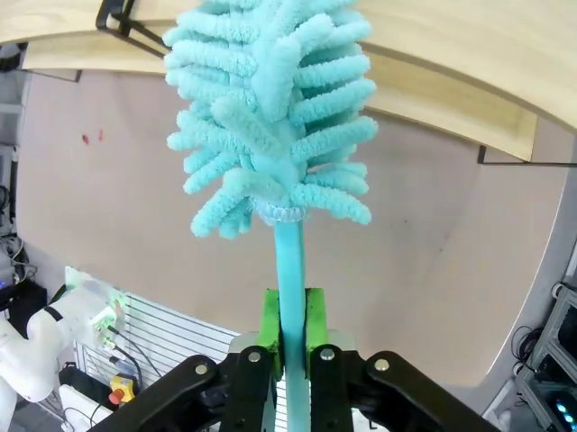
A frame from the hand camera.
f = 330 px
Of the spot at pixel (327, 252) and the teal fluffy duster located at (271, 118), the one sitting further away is the spot at pixel (327, 252).
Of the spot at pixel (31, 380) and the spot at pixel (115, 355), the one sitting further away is the spot at pixel (115, 355).
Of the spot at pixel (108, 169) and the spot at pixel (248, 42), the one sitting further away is the spot at pixel (108, 169).
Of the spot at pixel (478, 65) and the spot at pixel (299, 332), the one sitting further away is the spot at pixel (478, 65).
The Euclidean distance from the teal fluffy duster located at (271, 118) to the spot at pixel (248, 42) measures 25 mm.
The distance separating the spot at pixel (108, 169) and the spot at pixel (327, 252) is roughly 457 mm.
